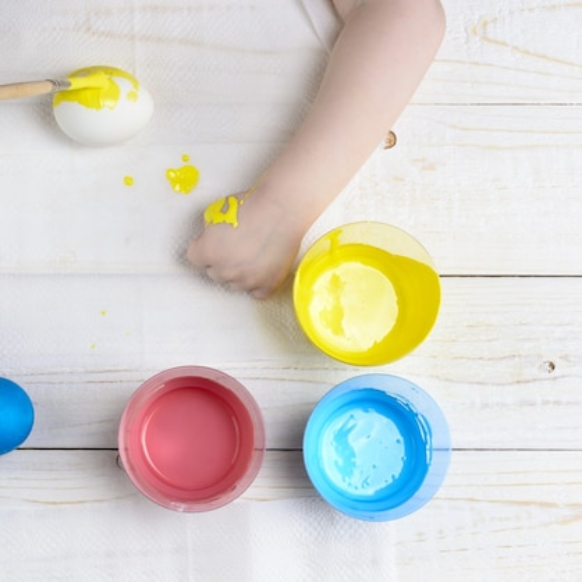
the blue paint container near (376, 447) depth (from camera): 78.7cm
the yellow paint container near (366, 293) depth from viewpoint: 79.7cm
the yellow paint container near (366, 293) est. width: 8.0cm
depth to the pink paint container near (191, 439): 78.6cm
